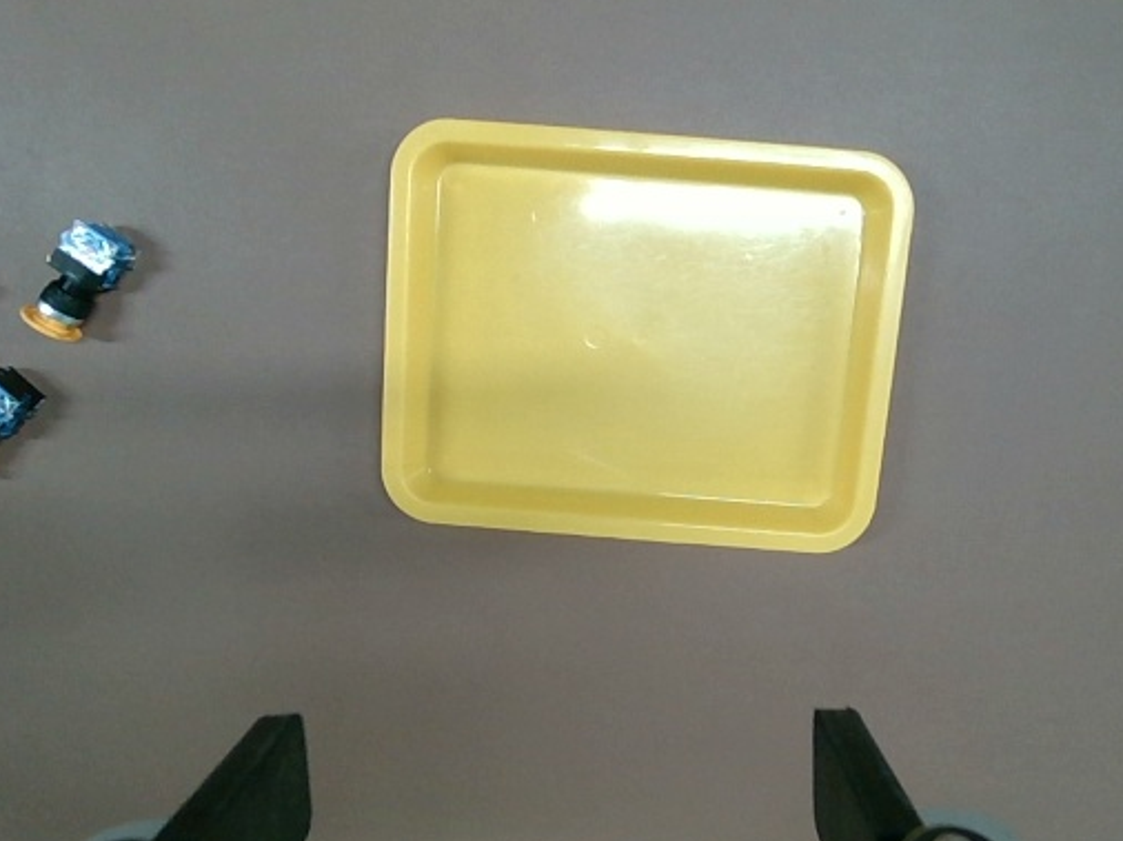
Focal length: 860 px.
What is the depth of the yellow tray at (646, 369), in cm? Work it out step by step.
Real span ≈ 33.6 cm
Edges: (385, 316), (896, 357)
Apparent span = √((896 − 385)² + (357 − 316)²) = 513 px
Depth = focal length × real span / apparent span = 860 × 33.6 / 513 = 56.3 cm
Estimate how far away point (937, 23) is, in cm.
55.0
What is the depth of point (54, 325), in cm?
56.5
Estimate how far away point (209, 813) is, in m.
0.116
